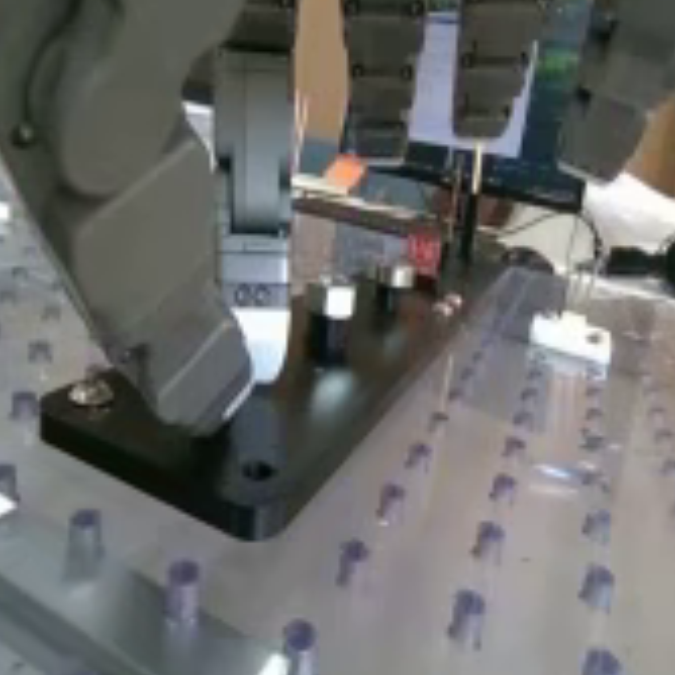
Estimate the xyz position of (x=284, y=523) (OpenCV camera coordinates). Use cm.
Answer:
(-1.1, 3.1, 12.1)

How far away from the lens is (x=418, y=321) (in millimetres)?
256

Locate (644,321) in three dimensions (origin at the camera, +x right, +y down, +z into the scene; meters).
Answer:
(0.214, -0.008, 0.377)

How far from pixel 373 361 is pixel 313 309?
1.06 inches

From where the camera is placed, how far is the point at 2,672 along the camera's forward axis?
0.272 feet

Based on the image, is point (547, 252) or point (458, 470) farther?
point (547, 252)

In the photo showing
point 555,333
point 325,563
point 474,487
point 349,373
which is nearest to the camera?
point 325,563

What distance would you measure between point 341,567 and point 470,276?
0.286m

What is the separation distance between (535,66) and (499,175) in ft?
0.563

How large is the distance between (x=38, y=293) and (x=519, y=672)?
21.8cm

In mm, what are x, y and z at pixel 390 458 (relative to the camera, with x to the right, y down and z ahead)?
(15, 26, 157)

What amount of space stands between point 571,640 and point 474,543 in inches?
1.10

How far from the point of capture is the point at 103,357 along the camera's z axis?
0.615ft

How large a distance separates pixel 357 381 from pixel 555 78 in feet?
3.435

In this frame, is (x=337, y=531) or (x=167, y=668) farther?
(x=337, y=531)

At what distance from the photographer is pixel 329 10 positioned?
10.070ft

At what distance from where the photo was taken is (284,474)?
4.99 inches

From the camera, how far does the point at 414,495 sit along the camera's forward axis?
0.142m

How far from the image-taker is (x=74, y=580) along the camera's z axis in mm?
101

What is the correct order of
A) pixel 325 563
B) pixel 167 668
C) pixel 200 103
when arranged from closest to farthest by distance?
pixel 167 668 < pixel 325 563 < pixel 200 103

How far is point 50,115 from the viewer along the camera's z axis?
0.207 feet

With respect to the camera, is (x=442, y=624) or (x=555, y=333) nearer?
(x=442, y=624)

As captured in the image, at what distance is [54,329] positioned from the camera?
0.667ft
